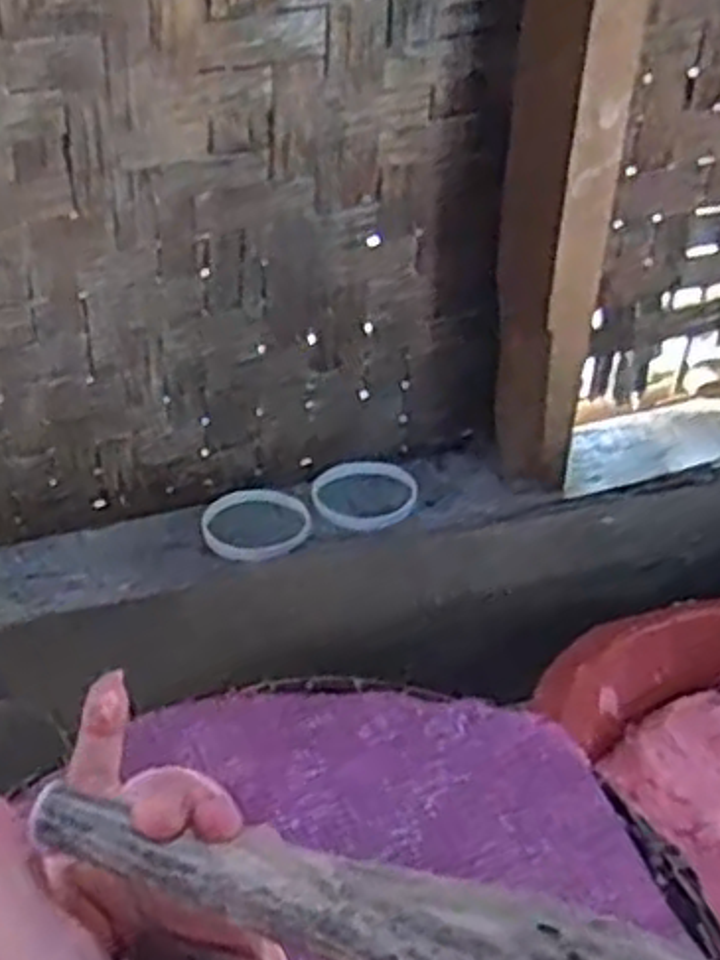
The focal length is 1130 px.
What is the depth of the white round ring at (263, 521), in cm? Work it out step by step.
Endpoints: (199, 526), (313, 526)
Real span ≈ 9.5 cm
Apparent span = 313 - 199 = 114 px
Distance from the camera = focal length · real span / apparent span = 1130 · 9.5 / 114 = 94.2 cm
